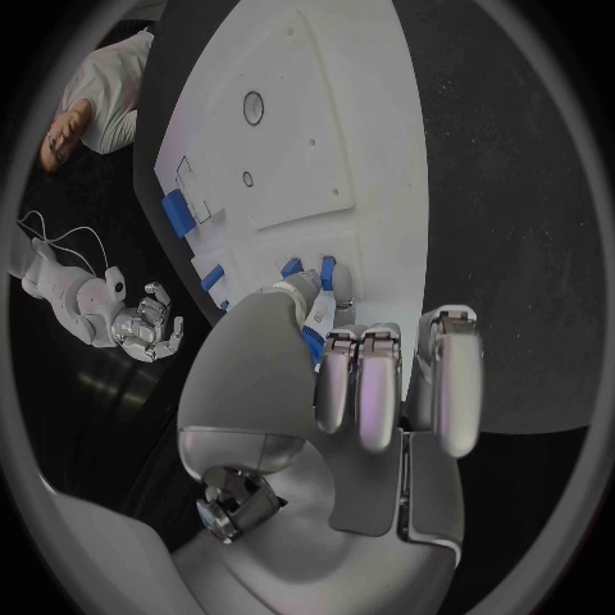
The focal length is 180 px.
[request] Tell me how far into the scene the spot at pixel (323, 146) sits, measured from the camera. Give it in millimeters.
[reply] It's 92 millimeters away.
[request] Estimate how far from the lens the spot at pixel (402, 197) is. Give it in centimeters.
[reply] Depth: 9.2 centimeters.
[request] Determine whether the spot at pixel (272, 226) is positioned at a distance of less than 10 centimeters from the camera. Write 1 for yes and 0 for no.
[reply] 0
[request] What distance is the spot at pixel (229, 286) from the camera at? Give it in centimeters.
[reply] Close to 25.8 centimeters.
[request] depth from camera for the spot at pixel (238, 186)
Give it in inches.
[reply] The camera is 5.6 inches from the spot at pixel (238, 186).
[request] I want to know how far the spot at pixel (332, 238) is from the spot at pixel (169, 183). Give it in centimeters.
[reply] About 29.7 centimeters apart.
